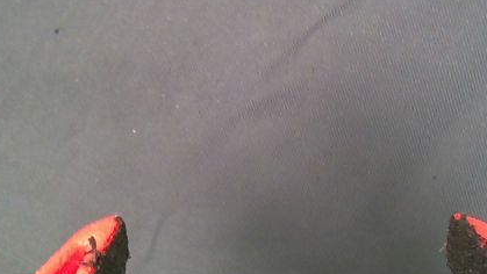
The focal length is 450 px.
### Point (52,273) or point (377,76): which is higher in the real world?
It's point (52,273).

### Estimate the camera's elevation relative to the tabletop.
It's 19.3 centimeters up.

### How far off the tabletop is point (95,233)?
Its height is 11.7 centimeters.

